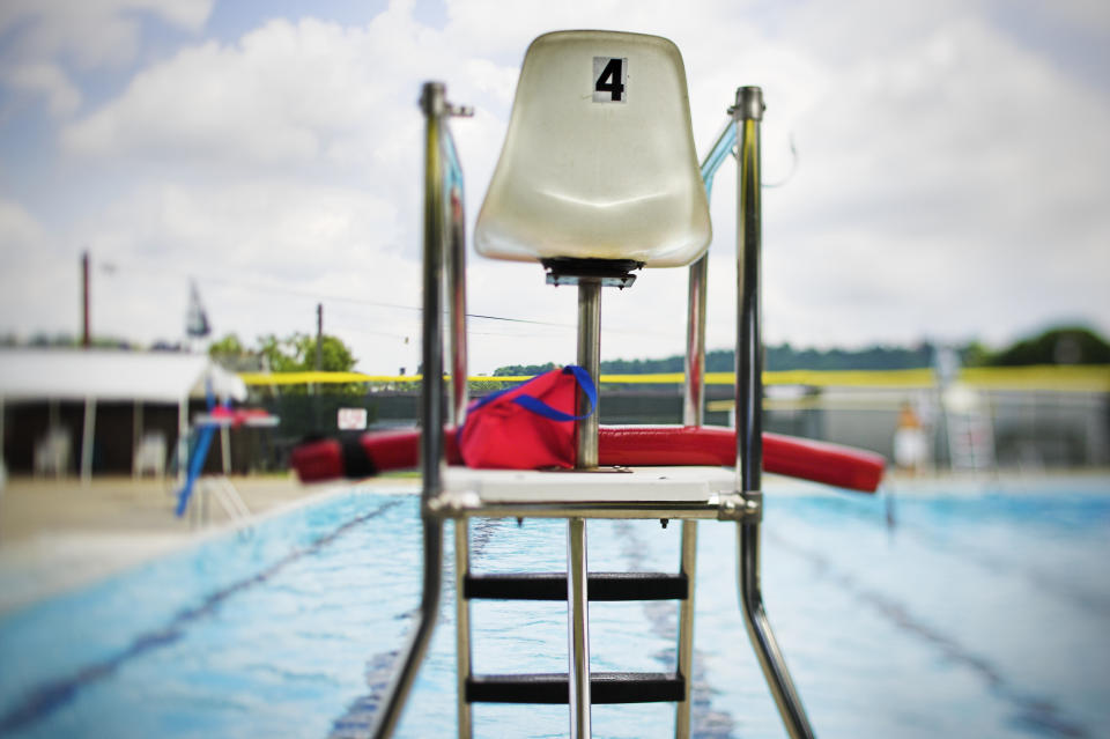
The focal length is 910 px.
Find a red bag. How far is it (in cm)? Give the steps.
Location: (527, 423)
Edges: (463, 456), (596, 389)
Apparent size = √((596 - 463)² + (456 - 389)²) = 149 px
True size ≈ 28.7 cm
Distance = focal length · true size / apparent size = 910 · 28.7 / 149 = 175.3 cm
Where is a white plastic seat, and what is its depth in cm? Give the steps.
Location: (598, 156)
Edges: (579, 258), (621, 34)
Apparent size = √((621 - 579)² + (258 - 34)²) = 228 px
True size ≈ 43.0 cm
Distance = focal length · true size / apparent size = 910 · 43.0 / 228 = 171.6 cm
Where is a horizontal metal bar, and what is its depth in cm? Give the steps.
Location: (593, 507)
Edges: (427, 507), (757, 511)
Apparent size = √((757 - 427)² + (511 - 507)²) = 330 px
True size ≈ 56.0 cm
Distance = focal length · true size / apparent size = 910 · 56.0 / 330 = 154.4 cm
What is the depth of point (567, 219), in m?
1.689
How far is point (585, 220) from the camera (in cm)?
169.2
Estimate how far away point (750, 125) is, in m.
1.673
